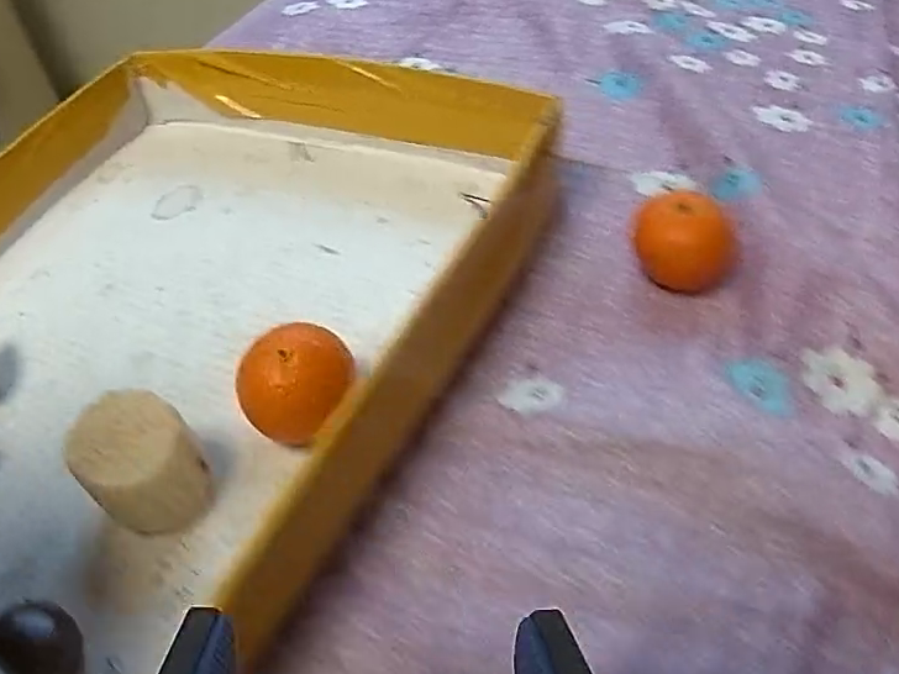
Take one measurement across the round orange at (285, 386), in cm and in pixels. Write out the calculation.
Actual size ≈ 3.5 cm
Endpoints: (256, 428), (327, 328)
Size in pixels = √((327 − 256)² + (428 − 328)²) = 123 px
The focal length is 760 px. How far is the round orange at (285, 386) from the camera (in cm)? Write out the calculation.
Depth = focal length × actual size ÷ size in pixels = 760 × 3.5 ÷ 123 = 21.6 cm
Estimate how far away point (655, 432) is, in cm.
20.4
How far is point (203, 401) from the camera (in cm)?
24.6
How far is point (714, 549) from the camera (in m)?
0.180
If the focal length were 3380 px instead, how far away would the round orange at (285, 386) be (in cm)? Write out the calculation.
Depth = focal length × actual size ÷ size in pixels = 3380 × 3.5 ÷ 123 = 96.2 cm
